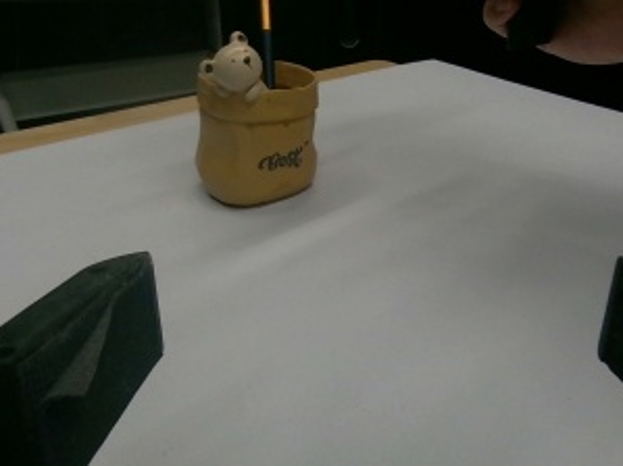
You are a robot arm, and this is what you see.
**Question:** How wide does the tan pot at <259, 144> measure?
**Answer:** about 7.3cm

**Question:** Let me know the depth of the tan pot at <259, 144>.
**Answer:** about 28.2cm

